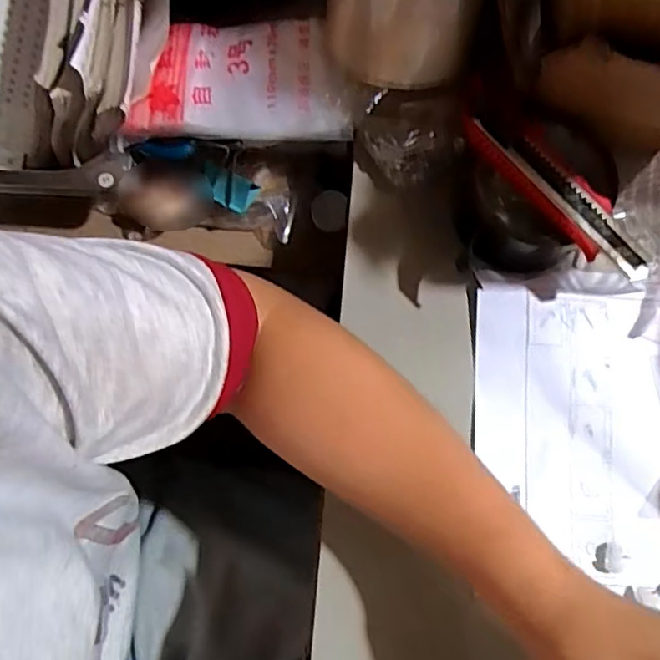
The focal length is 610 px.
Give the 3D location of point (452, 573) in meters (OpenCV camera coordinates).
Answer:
(0.072, 0.144, 0.362)

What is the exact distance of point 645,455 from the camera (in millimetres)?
371

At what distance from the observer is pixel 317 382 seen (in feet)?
1.012

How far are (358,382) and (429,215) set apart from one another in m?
0.150

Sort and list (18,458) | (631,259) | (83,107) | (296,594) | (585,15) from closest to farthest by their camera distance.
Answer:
(18,458) < (585,15) < (631,259) < (83,107) < (296,594)

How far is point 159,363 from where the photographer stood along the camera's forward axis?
281 millimetres

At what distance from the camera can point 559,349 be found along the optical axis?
0.384m

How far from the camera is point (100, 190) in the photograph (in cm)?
43.2

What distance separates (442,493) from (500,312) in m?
0.138

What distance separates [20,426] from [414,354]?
0.238 meters

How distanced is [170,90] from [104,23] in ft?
0.208

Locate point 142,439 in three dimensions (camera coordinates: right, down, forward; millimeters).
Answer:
(-94, 54, 307)

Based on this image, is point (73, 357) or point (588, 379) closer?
point (73, 357)

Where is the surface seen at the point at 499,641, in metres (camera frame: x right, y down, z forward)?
(0.096, 0.177, 0.349)

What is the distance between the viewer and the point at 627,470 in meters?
0.369

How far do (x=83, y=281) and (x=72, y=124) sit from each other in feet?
0.689

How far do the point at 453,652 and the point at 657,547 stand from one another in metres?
0.134

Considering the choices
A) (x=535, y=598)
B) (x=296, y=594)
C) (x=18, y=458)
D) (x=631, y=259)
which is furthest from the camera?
(x=296, y=594)

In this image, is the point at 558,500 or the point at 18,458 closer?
the point at 18,458

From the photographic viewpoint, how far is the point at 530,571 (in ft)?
0.907

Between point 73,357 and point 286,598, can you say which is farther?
point 286,598

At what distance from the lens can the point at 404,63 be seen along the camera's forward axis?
1.154 ft

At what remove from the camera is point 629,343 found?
0.387m
